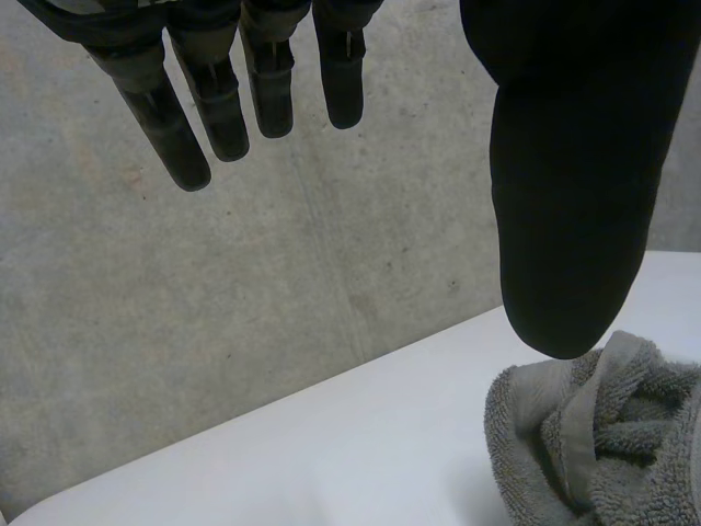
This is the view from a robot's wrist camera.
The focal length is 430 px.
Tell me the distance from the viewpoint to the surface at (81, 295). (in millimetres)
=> 618 millimetres
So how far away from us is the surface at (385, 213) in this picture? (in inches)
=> 29.7 inches
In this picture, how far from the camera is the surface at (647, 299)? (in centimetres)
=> 66.9 centimetres
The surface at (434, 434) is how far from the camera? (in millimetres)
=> 492 millimetres
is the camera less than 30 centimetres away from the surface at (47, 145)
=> No
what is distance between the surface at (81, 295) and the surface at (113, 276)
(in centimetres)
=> 5.0 centimetres
